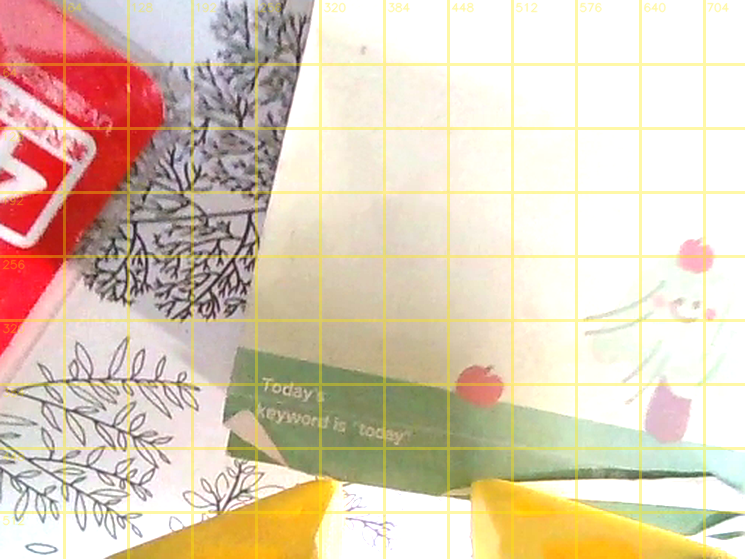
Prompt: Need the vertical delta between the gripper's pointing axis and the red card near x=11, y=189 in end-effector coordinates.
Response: The TCP, moving up or down in the tool frame to center on the red card near x=11, y=189, needs to go 4.7 cm up.

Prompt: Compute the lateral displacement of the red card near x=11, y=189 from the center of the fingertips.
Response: The TCP must translate sideways to align with the red card near x=11, y=189, by 6.4 cm left.

